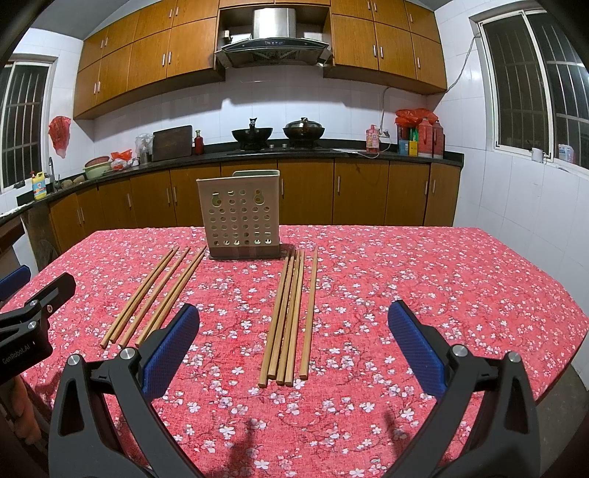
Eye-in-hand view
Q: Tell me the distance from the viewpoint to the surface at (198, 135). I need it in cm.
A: 174.8 cm.
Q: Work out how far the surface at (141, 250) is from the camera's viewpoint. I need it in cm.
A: 41.0 cm.
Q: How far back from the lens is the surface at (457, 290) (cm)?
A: 28.1 cm.
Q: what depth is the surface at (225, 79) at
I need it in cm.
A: 161.1 cm.
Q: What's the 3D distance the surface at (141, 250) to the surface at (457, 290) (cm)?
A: 60.1 cm.
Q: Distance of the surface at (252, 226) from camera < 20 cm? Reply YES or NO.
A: NO.
